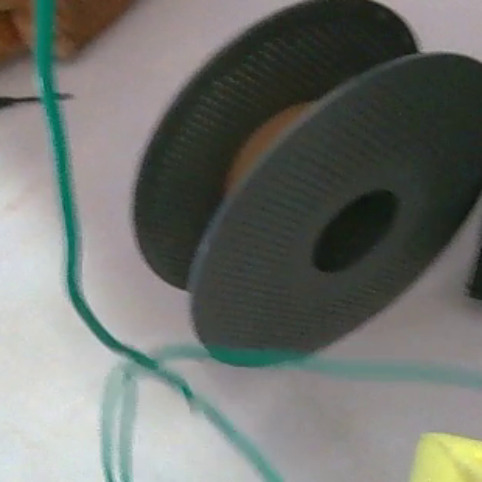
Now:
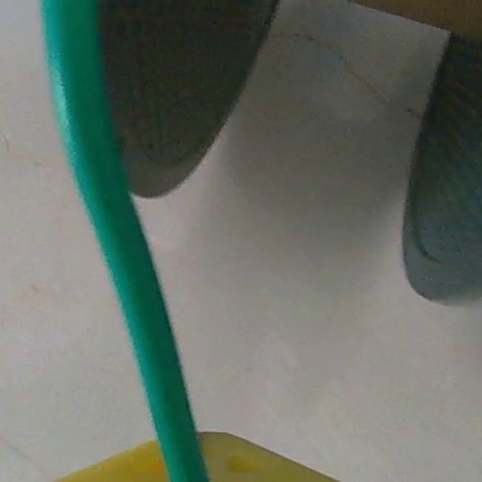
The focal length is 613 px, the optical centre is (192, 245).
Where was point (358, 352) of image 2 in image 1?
[390, 305]
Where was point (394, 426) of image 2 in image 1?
[409, 333]
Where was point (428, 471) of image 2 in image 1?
[426, 348]
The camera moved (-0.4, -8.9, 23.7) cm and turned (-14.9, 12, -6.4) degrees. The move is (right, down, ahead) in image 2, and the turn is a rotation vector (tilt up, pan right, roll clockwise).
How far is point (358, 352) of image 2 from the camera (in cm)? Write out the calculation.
Match in image 1: (390, 305)
Lens distortion: small
With the camera's turn undone = (390, 305) rotated by (14.9, -12, 6.4) degrees = (257, 159)
Shift in y = 159 − 352 = -193 px
Pixels from centre = 159 − 245 = -86 px
Depth = (focal length × move down − pixels from centre × move ahead) / shift = (613 × (-8.9) − (-86) × 23.7) / (-193) = (-5455.7 − (-2038.2)) / (-193) = -3417.5 / (-193) = 17.7 cm
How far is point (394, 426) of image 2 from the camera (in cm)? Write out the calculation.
Match in image 1: (409, 333)
Lens distortion: small
With the camera's turn undone = (409, 333) rotated by (14.9, -12, 6.4) degrees = (270, 187)
Shift in y = 187 − 426 = -239 px
Pixels from centre = 187 − 245 = -58 px
Depth = (focal length × move down − pixels from centre × move ahead) / shift = (613 × (-8.9) − (-58) × 23.7) / (-239) = (-5455.7 − (-1374.6)) / (-239) = -4081.1 / (-239) = 17.1 cm
